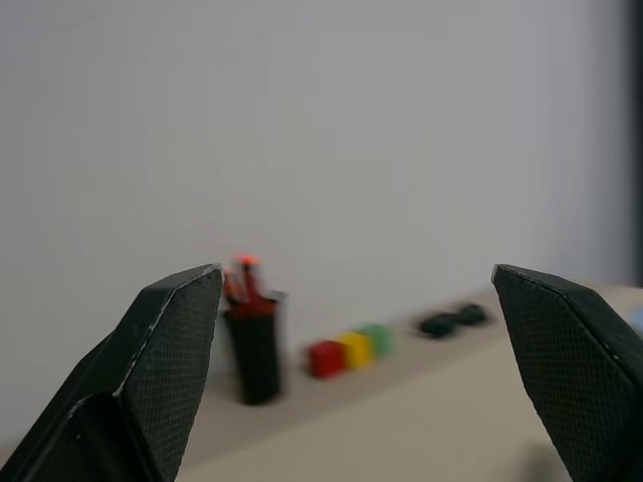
Check whether the distance from the camera to the spot at pixel (195, 396) exceeds 2 in.

yes

Depth reading at the spot at pixel (593, 418)?

2.6 in

How much distance lies between the spot at pixel (607, 329) and the spot at pixel (626, 393), point to point?

0.4 in

If I'm looking through this camera, how far away is the spot at pixel (565, 295)?

2.9 in

Which one is less deep in the scene, the spot at pixel (607, 329) or the spot at pixel (218, 275)?

the spot at pixel (607, 329)

Give me the range from the camera to the spot at pixel (519, 288).

3.5 in

